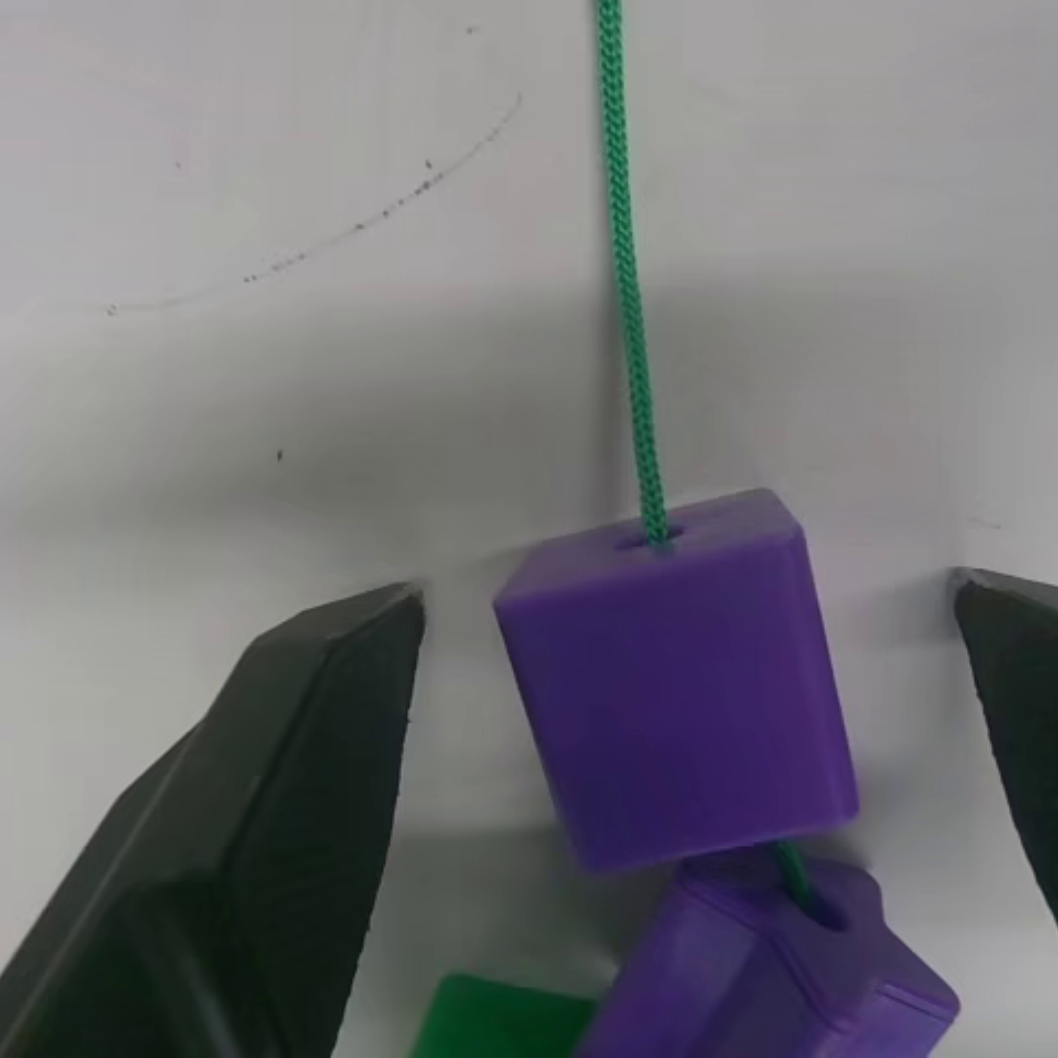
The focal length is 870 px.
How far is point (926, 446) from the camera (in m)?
0.099
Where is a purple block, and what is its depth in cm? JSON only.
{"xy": [673, 673], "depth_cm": 8.2}
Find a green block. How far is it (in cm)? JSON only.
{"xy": [477, 1019], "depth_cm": 10.8}
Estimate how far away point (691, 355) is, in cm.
9.8
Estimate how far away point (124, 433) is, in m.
0.105
